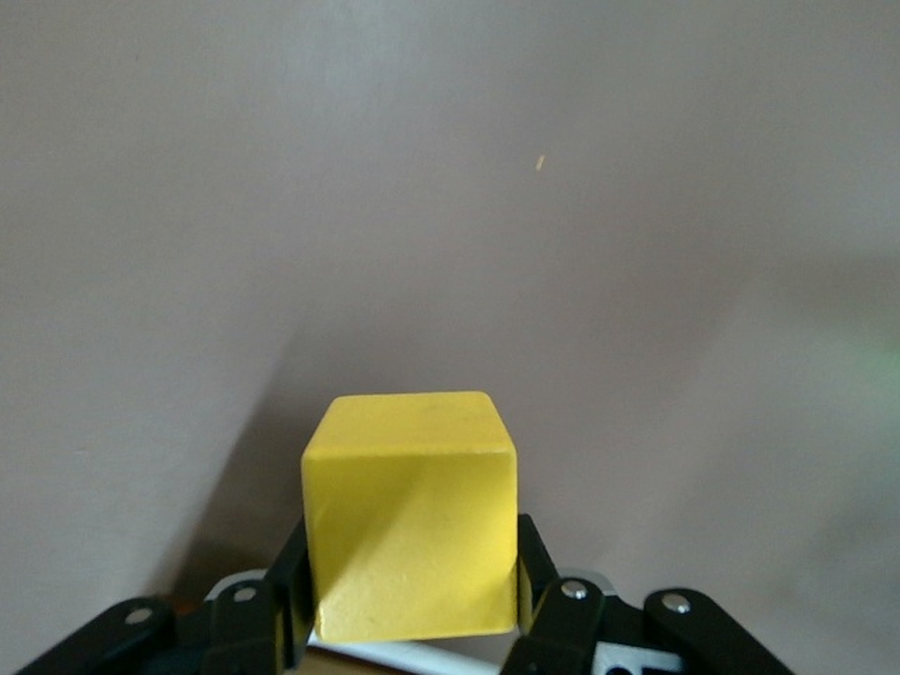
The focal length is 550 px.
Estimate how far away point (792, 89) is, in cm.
43.0
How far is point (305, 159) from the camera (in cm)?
37.5
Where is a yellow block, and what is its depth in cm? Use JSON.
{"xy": [411, 506], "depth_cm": 12.4}
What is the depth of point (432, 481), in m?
0.124
